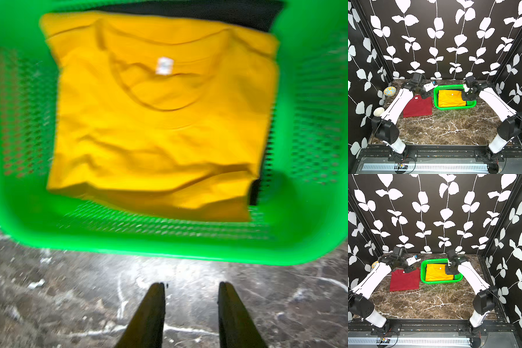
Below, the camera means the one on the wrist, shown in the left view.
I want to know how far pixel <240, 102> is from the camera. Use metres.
Around 0.206 metres.
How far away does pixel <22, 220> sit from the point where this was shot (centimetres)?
20.9 centimetres from the camera.
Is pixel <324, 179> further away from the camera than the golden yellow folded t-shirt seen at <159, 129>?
no
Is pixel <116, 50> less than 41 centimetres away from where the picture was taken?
yes
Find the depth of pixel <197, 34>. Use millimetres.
I'd say 207 millimetres.
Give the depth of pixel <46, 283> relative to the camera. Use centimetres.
34.0 centimetres.
